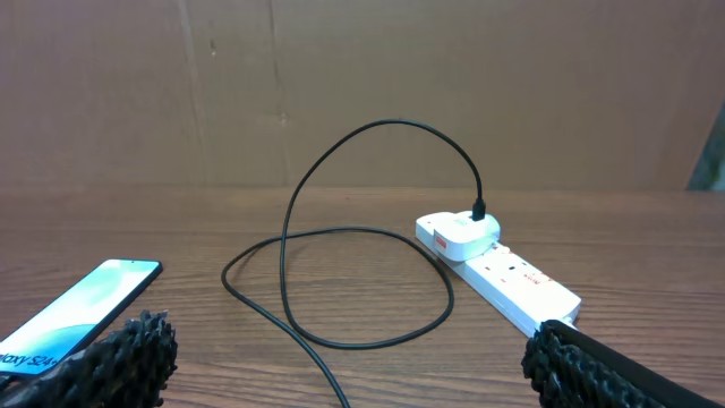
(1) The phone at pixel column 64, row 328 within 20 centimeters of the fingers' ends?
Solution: No.
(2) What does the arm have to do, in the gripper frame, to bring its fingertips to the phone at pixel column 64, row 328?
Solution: Left 27.6 centimeters; down 17.6 centimeters; forward 18.6 centimeters.
